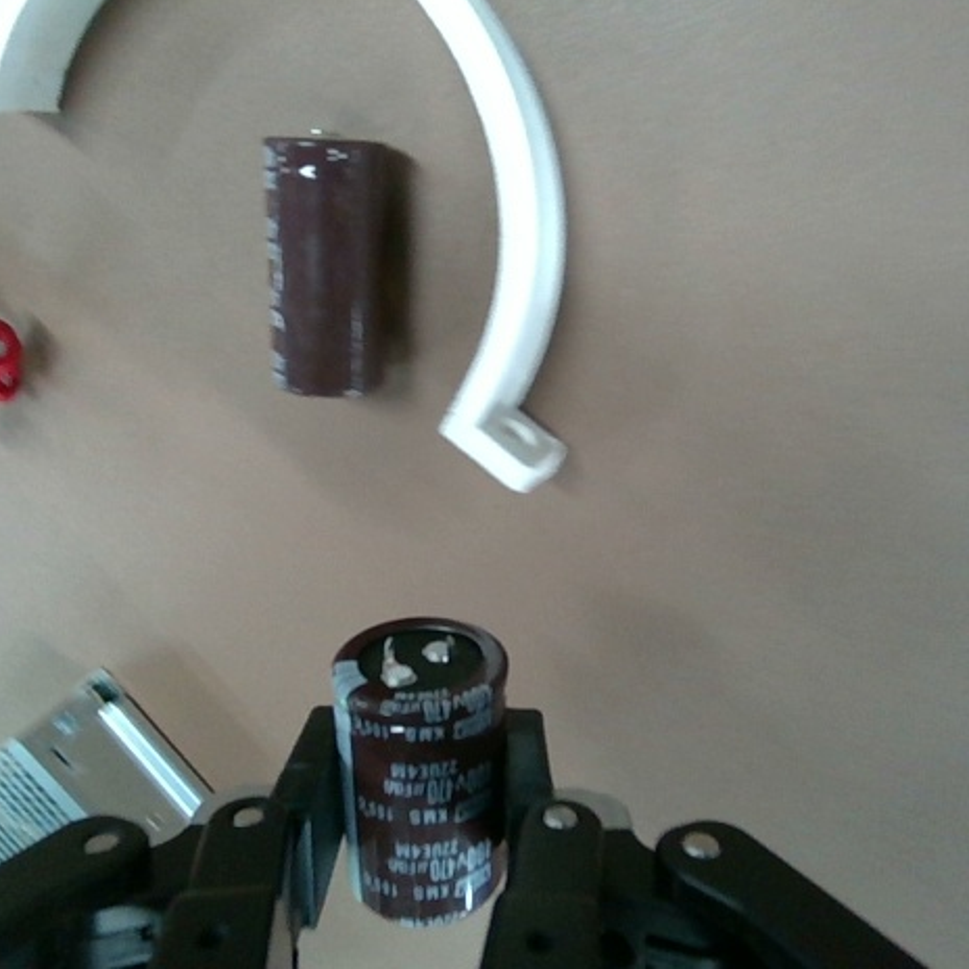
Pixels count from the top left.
Grasp planning: width of the capacitor?
Answer: 2.7 centimeters.
Tell me the distance between the camera and the capacitor.
Answer: 12.7 centimeters.
Whats the length of the capacitor
Answer: 5.2 centimeters.
